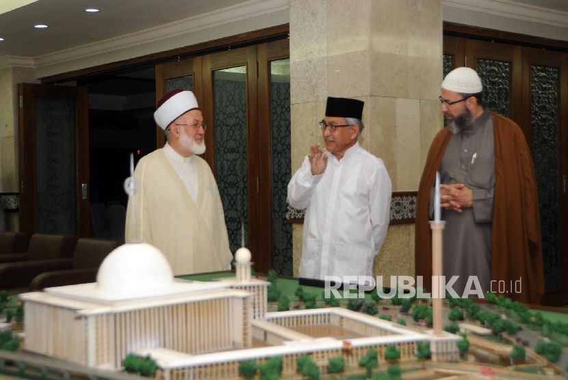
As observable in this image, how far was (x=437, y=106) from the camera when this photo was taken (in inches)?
234

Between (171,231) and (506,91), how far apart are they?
14.5 ft

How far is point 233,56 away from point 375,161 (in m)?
3.74

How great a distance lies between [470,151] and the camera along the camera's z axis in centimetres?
407

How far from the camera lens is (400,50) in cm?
568

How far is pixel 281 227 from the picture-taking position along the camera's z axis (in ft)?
23.5

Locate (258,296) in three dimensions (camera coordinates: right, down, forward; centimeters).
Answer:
(-8, 32, 225)

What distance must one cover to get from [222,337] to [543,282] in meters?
2.63

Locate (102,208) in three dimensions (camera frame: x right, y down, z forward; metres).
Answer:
(-3.59, 0.37, 14.72)

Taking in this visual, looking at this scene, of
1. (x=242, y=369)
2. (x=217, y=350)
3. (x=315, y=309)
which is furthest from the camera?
(x=315, y=309)

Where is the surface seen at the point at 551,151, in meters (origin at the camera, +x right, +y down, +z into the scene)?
(2.70, -0.39, 7.50)

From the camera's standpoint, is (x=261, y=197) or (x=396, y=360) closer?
(x=396, y=360)

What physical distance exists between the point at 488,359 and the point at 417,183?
4.00 m

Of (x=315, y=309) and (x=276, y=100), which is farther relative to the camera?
(x=276, y=100)

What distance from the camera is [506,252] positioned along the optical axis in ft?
13.0

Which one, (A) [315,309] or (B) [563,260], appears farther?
(B) [563,260]

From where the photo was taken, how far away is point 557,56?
7574mm

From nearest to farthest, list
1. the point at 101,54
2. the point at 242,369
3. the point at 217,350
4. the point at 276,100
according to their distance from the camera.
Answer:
the point at 242,369 < the point at 217,350 < the point at 276,100 < the point at 101,54

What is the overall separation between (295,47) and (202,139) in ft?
7.21

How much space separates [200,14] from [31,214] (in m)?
3.99

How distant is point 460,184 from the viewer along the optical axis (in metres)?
3.95

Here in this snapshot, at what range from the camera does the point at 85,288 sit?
2020mm

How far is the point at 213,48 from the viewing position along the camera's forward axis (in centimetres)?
760
